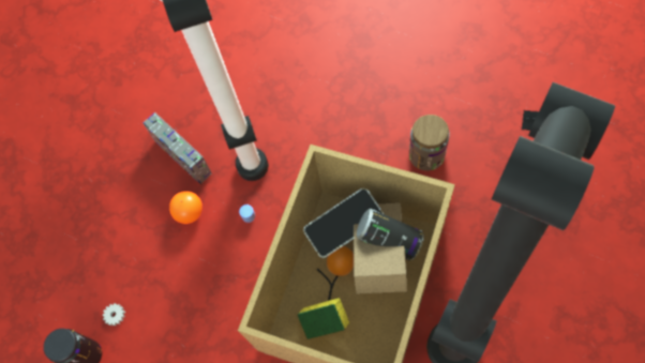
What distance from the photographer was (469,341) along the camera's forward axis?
1191 millimetres

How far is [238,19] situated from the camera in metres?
1.792

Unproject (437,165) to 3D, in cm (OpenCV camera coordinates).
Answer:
(26.5, -3.7, 155.8)

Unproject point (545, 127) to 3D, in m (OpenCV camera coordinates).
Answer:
(0.294, -0.070, 0.895)

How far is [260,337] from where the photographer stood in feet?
4.039

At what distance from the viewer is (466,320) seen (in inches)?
44.36

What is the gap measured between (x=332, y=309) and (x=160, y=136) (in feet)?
1.869

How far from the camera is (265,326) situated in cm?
139.2

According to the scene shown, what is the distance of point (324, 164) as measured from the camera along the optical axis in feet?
4.664

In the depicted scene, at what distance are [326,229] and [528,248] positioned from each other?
57.2cm

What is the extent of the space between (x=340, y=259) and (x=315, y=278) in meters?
0.092

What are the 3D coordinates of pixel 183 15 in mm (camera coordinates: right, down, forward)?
(-210, -251, 1029)

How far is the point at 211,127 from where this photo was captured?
166.8cm

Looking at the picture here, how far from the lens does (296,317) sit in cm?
146.0

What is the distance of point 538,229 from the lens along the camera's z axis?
0.849 meters

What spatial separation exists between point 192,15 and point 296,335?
2.388 ft
